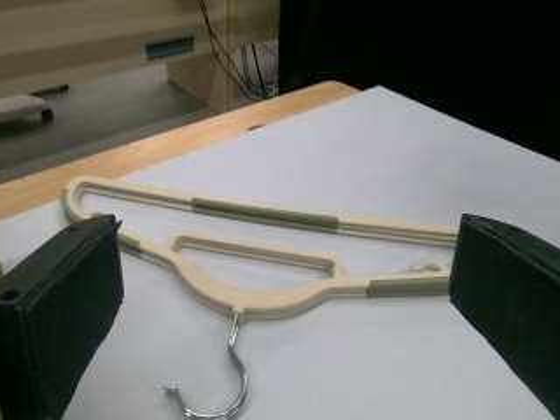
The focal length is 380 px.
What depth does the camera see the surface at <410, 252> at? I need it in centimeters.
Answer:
37.4 centimeters
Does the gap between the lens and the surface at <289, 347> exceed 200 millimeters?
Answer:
yes
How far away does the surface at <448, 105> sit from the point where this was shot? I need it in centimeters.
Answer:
106.9 centimeters
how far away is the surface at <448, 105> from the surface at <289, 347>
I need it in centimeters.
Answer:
98.1 centimeters
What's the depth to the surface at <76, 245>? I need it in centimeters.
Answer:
7.4 centimeters
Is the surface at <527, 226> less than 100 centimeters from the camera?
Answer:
yes
